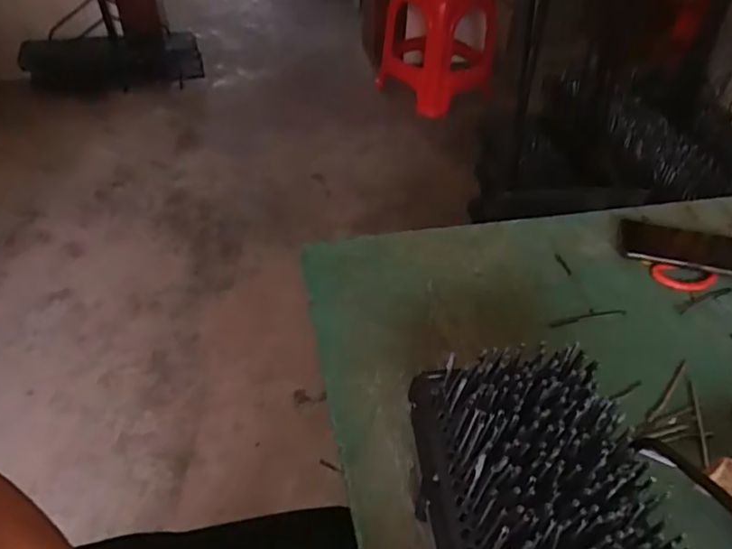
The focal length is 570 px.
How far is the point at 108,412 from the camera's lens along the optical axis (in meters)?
1.300

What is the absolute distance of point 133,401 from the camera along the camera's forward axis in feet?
4.322

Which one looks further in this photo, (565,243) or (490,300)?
(565,243)

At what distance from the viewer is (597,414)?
399 millimetres

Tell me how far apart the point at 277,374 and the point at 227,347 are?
6.30 inches

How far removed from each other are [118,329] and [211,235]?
19.14 inches

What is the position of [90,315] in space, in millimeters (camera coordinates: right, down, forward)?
(-697, 105, 1503)

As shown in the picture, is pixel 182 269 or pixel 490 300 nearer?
pixel 490 300

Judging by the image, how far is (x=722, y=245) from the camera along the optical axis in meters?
0.712

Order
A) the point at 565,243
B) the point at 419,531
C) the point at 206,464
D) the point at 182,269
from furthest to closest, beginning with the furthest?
the point at 182,269, the point at 206,464, the point at 565,243, the point at 419,531

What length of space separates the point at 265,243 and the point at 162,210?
1.254 ft

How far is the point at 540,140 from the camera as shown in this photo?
4.215 feet

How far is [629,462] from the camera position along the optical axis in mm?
370

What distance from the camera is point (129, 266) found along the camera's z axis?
64.16 inches

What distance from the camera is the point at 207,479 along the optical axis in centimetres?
121.9

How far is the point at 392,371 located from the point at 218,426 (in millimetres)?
789

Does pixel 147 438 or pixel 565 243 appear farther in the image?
pixel 147 438

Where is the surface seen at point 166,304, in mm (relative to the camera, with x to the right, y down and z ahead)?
(-524, 80, 1546)

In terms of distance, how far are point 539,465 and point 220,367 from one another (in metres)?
1.169

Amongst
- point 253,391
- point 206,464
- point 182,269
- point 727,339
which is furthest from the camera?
point 182,269

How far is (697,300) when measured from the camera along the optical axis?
2.223 ft

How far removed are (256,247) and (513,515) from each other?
1588mm

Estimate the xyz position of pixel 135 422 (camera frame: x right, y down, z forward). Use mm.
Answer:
(-501, 323, 1286)
